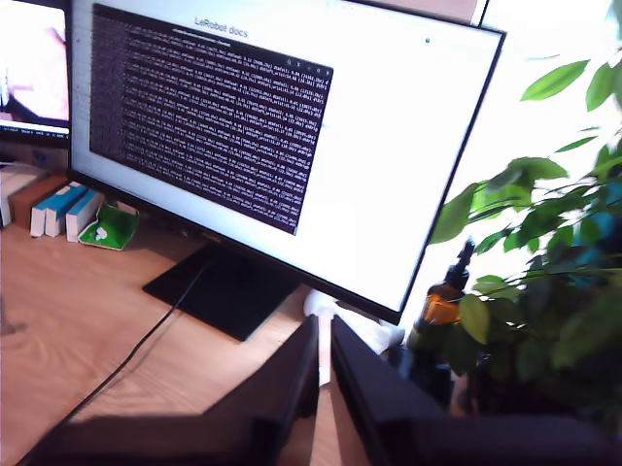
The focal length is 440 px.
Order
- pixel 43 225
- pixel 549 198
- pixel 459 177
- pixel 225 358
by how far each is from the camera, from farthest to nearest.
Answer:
1. pixel 43 225
2. pixel 225 358
3. pixel 549 198
4. pixel 459 177

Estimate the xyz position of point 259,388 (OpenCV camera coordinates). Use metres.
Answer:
(-0.011, 0.031, 0.087)

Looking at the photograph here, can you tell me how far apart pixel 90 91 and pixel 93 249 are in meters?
0.251

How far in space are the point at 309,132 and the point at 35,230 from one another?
511 mm

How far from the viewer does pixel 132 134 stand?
607mm

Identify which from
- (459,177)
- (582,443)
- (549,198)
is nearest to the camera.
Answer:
(582,443)

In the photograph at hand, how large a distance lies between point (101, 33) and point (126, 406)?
0.464m

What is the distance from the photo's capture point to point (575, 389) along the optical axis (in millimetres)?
472

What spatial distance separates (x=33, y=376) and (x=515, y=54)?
2.104 ft

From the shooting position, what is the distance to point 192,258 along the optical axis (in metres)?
0.736

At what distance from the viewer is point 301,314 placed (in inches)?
26.69

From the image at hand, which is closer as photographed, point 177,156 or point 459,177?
point 459,177

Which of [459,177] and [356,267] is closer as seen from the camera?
[459,177]

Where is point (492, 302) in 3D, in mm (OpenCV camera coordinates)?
(185, 74, 469)

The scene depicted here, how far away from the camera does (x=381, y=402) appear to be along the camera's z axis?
0.270ft

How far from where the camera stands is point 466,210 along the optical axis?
1.553 feet

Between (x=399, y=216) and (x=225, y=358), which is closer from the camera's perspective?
(x=399, y=216)

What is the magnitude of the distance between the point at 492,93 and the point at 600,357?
0.898ft

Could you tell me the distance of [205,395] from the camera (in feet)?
1.716

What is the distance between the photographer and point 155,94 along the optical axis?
569 mm

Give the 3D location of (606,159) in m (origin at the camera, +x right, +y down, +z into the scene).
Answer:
(0.326, -0.082, 0.499)

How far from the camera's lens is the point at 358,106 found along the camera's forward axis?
0.464m

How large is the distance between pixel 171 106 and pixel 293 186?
193mm
